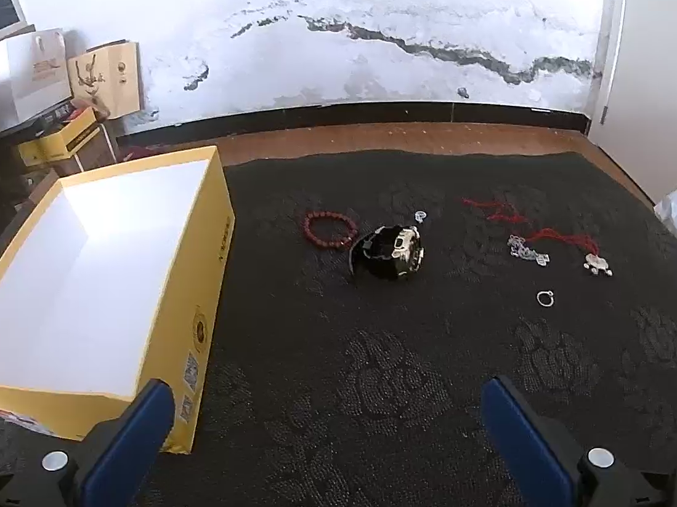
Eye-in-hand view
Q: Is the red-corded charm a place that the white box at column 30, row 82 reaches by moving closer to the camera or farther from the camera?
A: closer
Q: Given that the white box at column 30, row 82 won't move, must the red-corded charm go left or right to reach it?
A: left
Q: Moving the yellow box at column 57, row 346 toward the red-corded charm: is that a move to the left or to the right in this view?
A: right
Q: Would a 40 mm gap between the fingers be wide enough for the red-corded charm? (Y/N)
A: N
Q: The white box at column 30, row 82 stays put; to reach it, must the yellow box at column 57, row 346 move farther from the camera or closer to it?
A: farther
